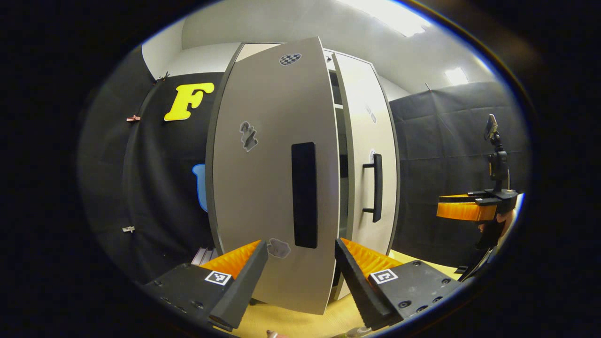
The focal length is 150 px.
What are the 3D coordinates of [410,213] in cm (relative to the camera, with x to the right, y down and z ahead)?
(87.2, 38.6, 89.9)

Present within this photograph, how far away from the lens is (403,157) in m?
1.009

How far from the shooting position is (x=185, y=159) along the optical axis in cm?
66.1

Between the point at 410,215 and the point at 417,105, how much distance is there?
101.0 centimetres

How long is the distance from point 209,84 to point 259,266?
1112 mm

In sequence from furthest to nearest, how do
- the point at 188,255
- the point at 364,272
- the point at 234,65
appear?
the point at 188,255, the point at 234,65, the point at 364,272

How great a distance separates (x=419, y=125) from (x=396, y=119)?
0.236 meters

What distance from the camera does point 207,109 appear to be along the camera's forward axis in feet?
2.362

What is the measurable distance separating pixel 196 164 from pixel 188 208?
0.954 ft

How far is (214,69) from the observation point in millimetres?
714

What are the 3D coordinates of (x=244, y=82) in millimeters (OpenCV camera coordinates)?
(-127, -230, 275)

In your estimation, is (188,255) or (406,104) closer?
(188,255)

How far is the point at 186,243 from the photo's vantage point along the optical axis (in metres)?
0.605

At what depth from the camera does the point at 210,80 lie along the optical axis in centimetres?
71.0

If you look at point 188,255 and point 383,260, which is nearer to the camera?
point 383,260

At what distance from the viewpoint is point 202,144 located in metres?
0.713

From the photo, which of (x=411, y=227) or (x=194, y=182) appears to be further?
(x=411, y=227)

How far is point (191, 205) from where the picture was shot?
0.665m

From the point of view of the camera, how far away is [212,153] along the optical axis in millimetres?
299

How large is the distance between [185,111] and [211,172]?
0.725 m

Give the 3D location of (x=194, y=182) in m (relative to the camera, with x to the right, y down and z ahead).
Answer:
(-0.582, 0.078, 0.686)

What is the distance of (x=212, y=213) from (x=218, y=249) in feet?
0.369

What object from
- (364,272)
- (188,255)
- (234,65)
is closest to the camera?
(364,272)
